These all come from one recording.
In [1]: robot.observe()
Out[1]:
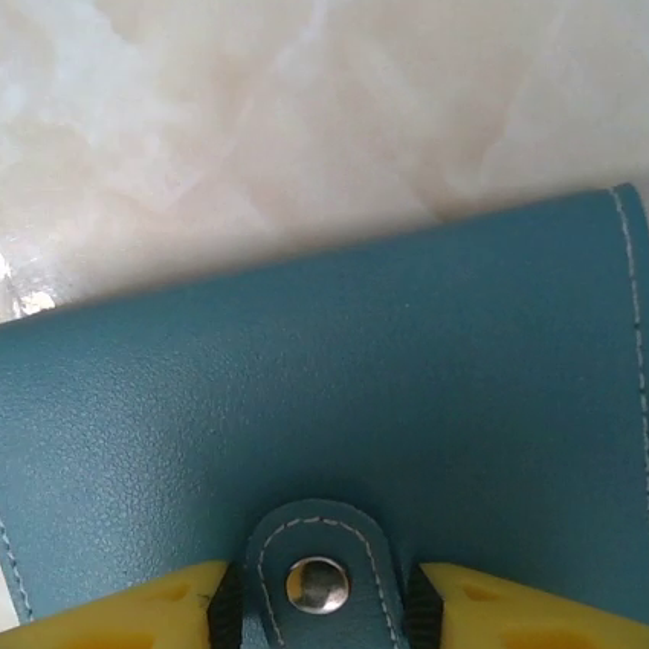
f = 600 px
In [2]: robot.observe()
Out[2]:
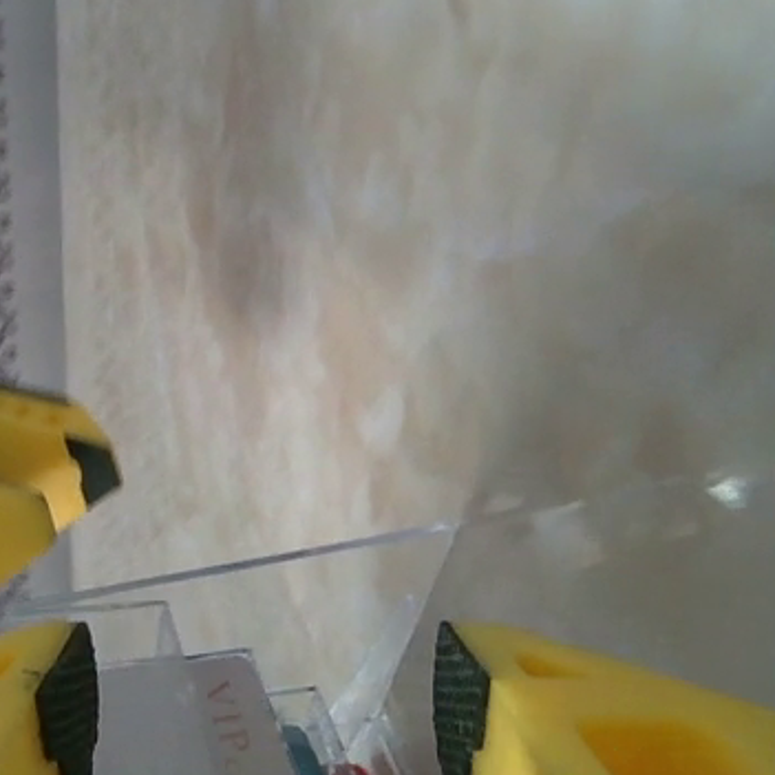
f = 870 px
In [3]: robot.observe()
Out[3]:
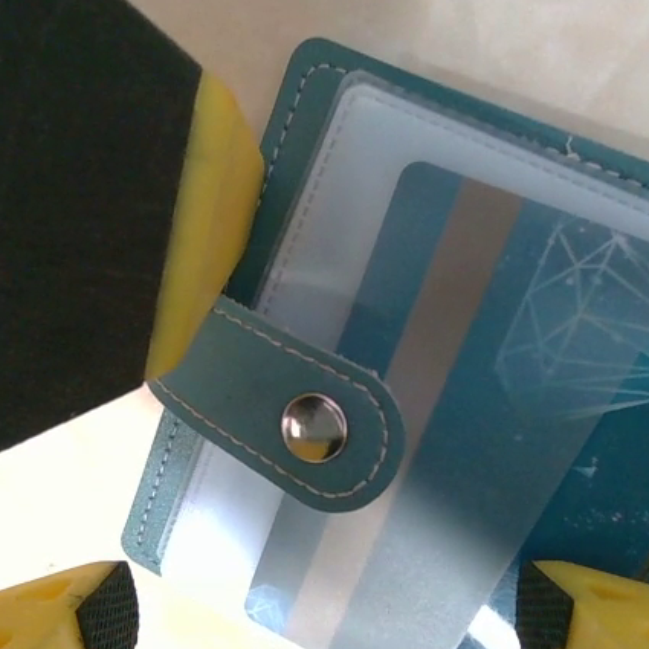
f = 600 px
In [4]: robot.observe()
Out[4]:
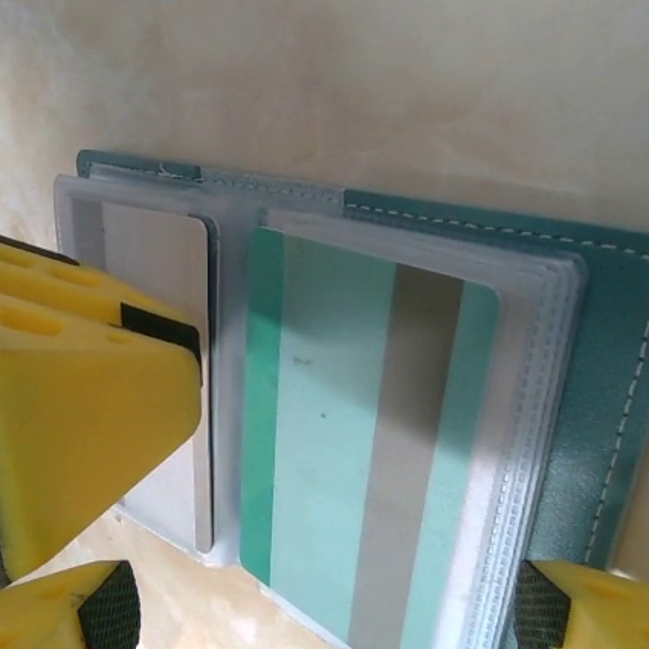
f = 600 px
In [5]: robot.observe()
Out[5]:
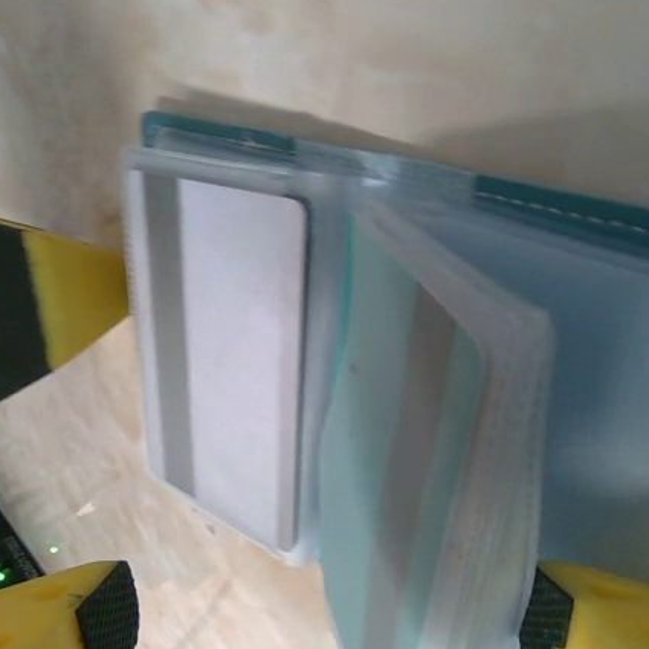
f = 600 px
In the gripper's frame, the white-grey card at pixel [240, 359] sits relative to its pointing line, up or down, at 14 mm up.
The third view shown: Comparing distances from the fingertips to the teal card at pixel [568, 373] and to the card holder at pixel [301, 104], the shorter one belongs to the teal card.
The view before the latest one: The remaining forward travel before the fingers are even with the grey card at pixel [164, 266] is 62 mm.
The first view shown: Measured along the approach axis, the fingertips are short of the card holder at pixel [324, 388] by 8 mm.
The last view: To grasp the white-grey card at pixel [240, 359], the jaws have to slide left.
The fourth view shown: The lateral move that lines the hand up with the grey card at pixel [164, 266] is 36 mm left.
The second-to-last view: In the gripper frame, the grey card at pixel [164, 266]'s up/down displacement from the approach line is 34 mm up.
